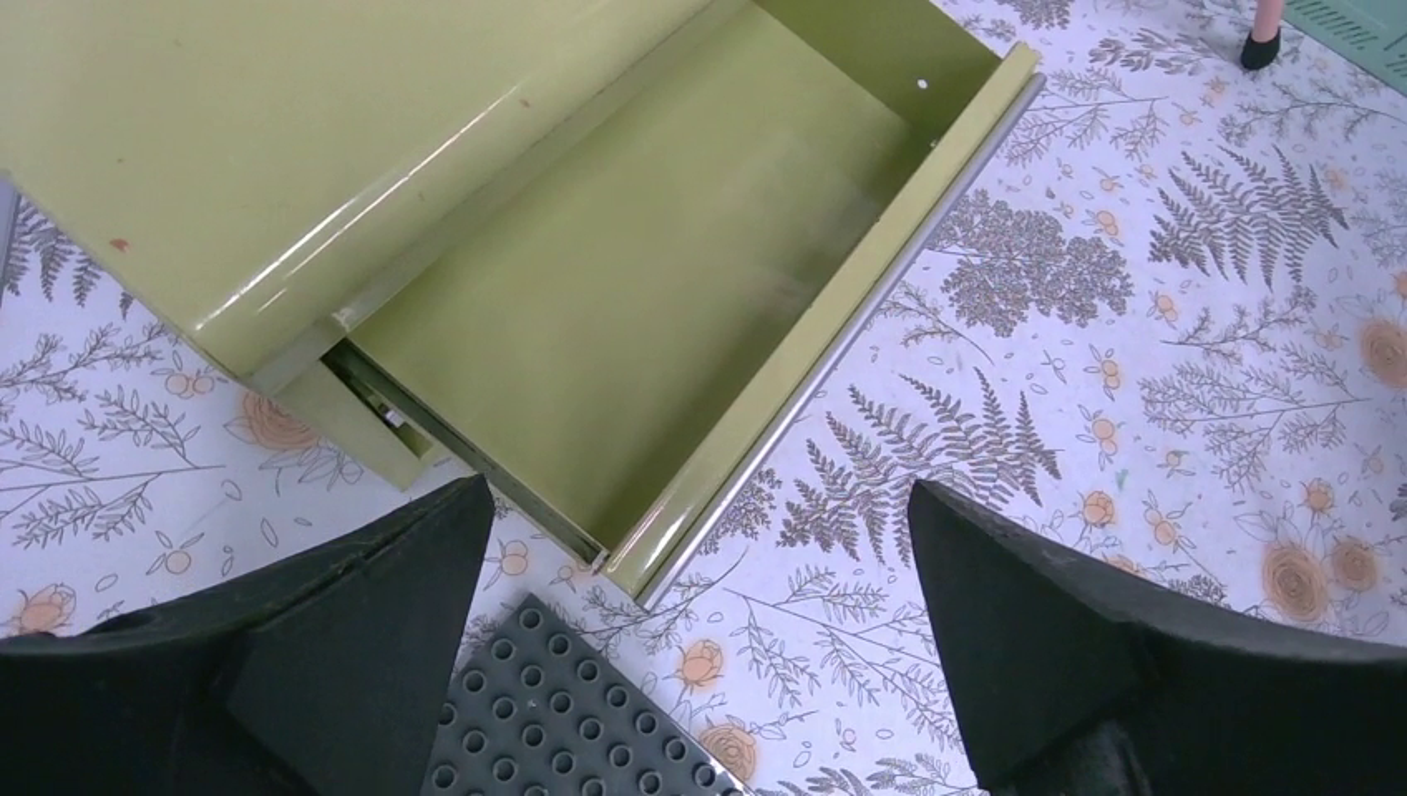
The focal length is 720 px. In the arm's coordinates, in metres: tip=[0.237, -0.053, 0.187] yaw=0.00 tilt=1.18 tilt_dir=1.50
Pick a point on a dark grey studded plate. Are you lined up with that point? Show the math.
Dark grey studded plate: at (555, 730)
Spot straight below the gripper: (669, 524)
Offset right in the image ≈ -0.030 m
Offset up in the image ≈ -0.067 m
Image right, in the arm's axes = (cos(yaw), sin(yaw)) = (cos(0.00), sin(0.00)) = (1.000, 0.000)
Image up, in the arm's axes = (-sin(yaw), cos(yaw)) = (0.000, 1.000)
Move = offset right × image right + offset up × image up = -0.030 × (1.000, 0.000) + (-0.067) × (0.000, 1.000) = (-0.030, -0.067) m
Goal = tip + move = (0.237, -0.053) + (-0.030, -0.067) = (0.207, -0.120) m
Length of the move = √((-0.030)² + (-0.067)²) = 0.073 m
Lined up (within 0.02 m)? 0.073 ≥ 0.02, so no
